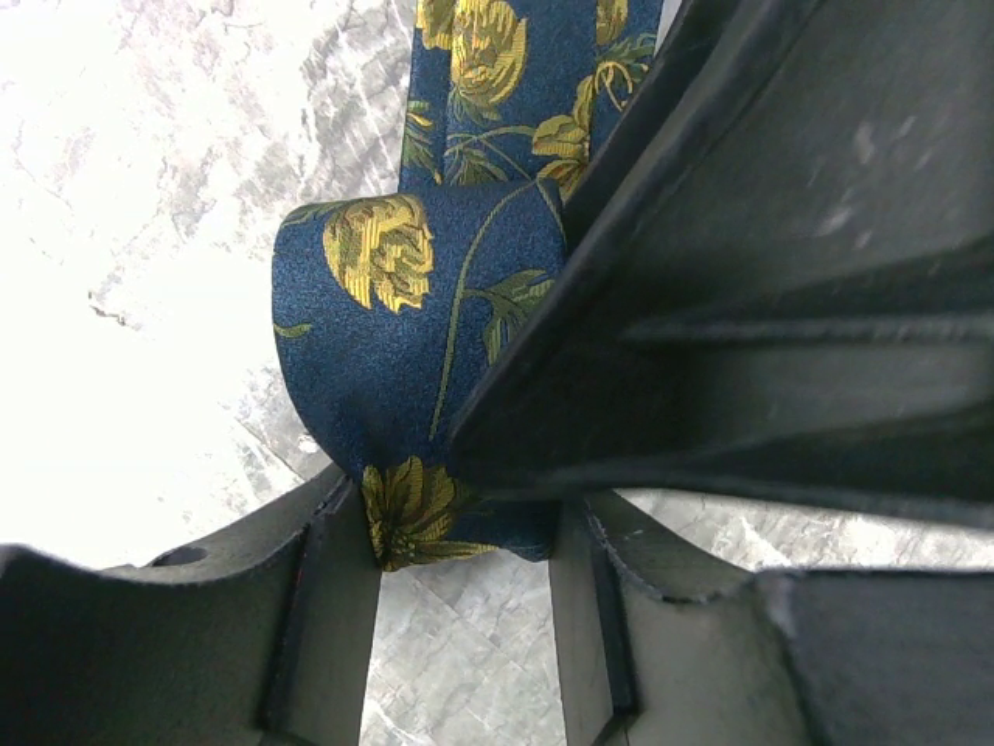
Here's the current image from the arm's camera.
- Distance, please: fingertips to the fabric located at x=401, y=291. No need to be exact.
- About 6 cm.
